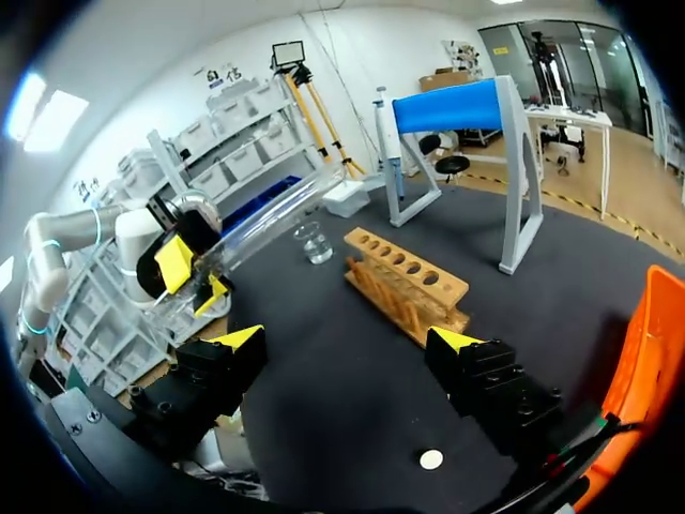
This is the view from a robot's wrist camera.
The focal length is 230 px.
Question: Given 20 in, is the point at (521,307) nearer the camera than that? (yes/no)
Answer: yes

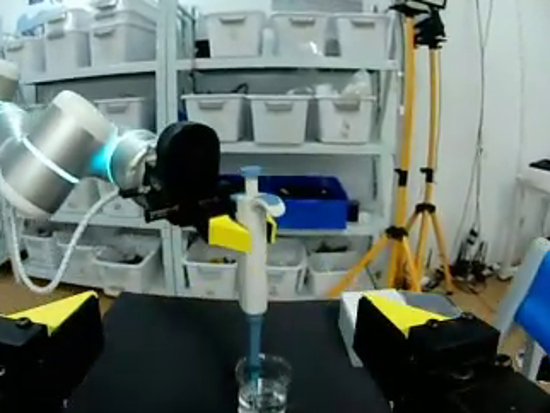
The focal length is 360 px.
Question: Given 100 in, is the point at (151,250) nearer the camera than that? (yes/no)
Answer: yes

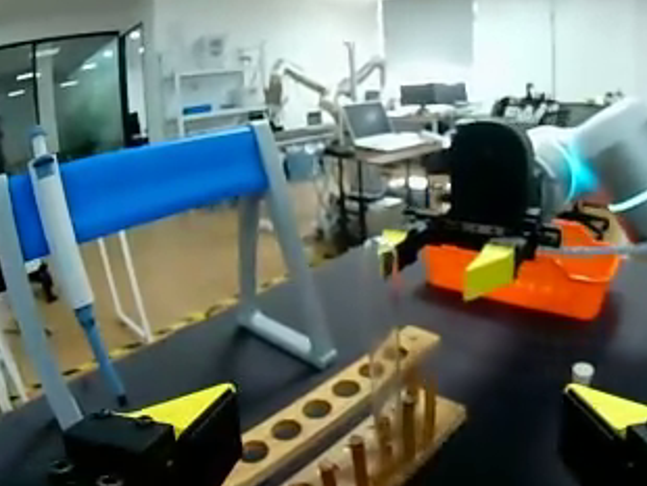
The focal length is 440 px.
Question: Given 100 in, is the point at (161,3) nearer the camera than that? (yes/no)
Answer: no

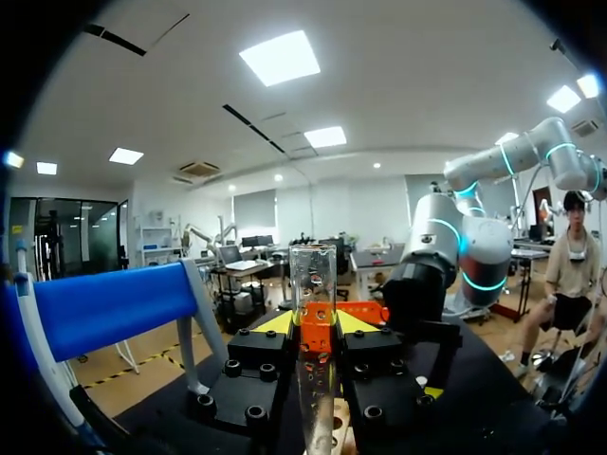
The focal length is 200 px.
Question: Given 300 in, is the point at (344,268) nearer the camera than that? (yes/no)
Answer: yes

